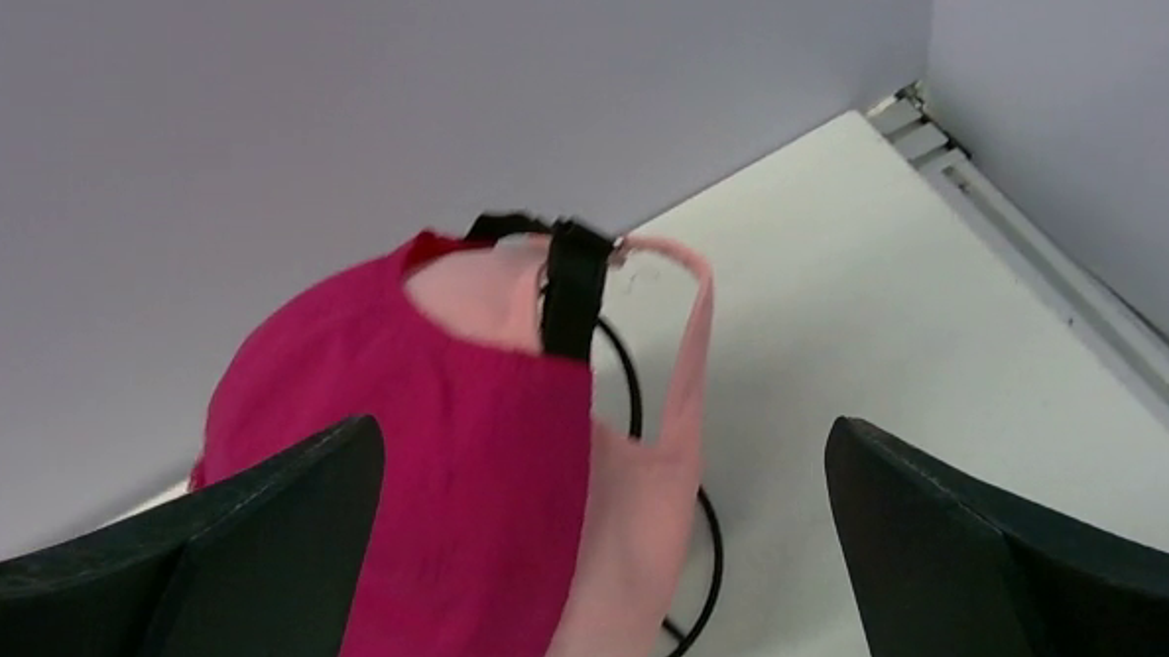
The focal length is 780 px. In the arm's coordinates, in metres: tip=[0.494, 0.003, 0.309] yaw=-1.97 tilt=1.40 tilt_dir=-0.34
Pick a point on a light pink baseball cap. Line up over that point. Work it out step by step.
Light pink baseball cap: at (526, 551)
Where the gripper would land: (779, 638)
Gap right in the picture: about -0.052 m
Gap up in the picture: about 0.000 m
Picture right, in the arm's axes = (cos(yaw), sin(yaw)) = (cos(-1.97), sin(-1.97)) = (-0.389, -0.921)
Picture up, in the arm's axes = (-sin(yaw), cos(yaw)) = (0.921, -0.389)
Move = gap right * picture right + gap up * picture up = -0.052 * (-0.389, -0.921) + 0.000 * (0.921, -0.389) = (0.020, 0.048) m
New position = tip + move = (0.494, 0.003) + (0.020, 0.048) = (0.514, 0.051) m
Length of the move = sqrt(0.020^2 + 0.048^2) = 0.052 m
Already lined up (within 0.02 m)? 0.052 >= 0.02, so no
